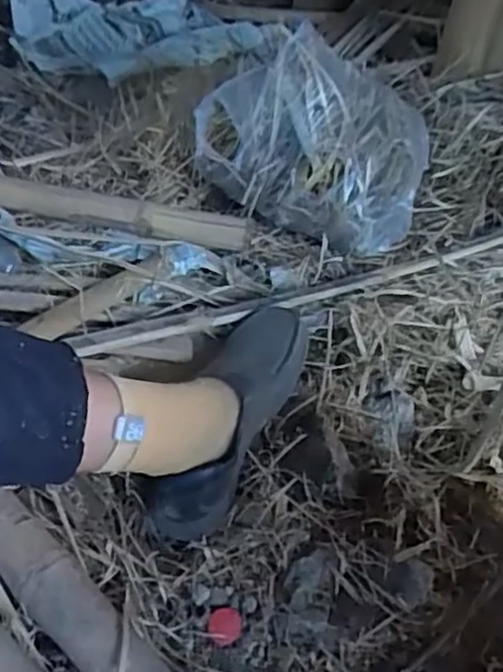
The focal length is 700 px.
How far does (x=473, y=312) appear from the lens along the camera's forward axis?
0.865 meters

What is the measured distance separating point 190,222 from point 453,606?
21.10 inches

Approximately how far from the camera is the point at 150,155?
97.1 cm

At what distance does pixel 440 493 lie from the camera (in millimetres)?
721

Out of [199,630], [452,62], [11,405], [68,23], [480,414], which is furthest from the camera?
[68,23]

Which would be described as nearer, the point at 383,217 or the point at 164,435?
the point at 164,435

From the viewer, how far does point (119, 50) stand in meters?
1.318

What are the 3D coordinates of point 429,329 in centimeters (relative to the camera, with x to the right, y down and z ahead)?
(20.6, -0.8, 82.1)

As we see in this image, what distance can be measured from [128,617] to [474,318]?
53.8 centimetres

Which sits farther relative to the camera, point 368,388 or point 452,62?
point 452,62

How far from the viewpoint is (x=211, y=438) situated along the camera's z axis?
627 mm

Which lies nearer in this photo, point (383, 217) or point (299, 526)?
point (299, 526)

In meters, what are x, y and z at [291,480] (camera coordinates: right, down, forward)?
(0.039, 0.142, 0.684)

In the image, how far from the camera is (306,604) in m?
0.621

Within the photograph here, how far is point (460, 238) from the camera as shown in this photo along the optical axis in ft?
3.116

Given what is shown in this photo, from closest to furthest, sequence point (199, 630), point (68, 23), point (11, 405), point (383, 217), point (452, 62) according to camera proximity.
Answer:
point (11, 405) → point (199, 630) → point (383, 217) → point (452, 62) → point (68, 23)

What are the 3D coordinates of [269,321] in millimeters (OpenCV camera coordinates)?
(20, -16, 777)

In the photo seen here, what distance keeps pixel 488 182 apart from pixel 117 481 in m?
0.694

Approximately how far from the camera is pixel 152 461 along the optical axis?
613 mm

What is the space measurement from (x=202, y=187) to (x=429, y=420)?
0.444 m

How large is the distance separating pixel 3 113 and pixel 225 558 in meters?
0.847

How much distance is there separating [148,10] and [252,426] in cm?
102.0

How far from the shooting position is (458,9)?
118.9 centimetres
